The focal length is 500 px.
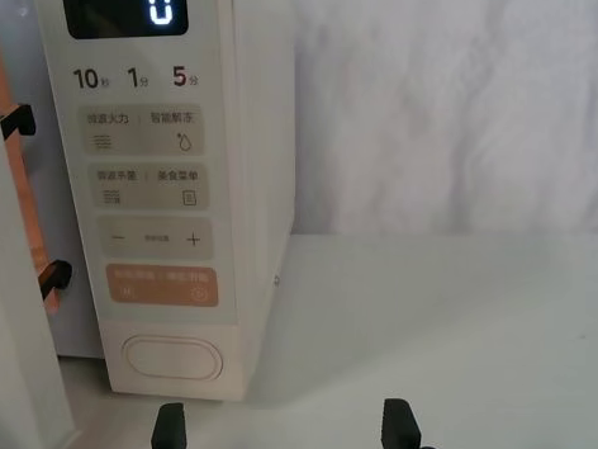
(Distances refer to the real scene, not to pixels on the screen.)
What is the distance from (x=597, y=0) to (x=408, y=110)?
19.9 cm

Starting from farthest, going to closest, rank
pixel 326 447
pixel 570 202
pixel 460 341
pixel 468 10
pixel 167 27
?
1. pixel 570 202
2. pixel 468 10
3. pixel 460 341
4. pixel 326 447
5. pixel 167 27

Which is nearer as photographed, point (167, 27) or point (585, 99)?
point (167, 27)

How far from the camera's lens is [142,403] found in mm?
291

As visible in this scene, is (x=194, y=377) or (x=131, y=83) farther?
(x=194, y=377)

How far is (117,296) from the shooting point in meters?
0.255

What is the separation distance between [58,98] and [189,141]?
62mm

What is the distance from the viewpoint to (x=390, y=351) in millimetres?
346

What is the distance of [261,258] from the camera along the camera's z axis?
0.311m

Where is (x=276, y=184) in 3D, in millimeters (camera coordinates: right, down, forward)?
(-17, -29, 373)

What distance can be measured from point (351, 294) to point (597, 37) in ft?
1.214

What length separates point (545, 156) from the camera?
0.574 m

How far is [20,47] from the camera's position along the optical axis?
22.2 cm

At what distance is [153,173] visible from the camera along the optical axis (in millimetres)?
228

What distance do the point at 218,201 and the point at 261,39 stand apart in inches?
4.20

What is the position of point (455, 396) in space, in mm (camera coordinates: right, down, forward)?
(95, 105, 307)

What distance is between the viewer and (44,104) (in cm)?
23.3
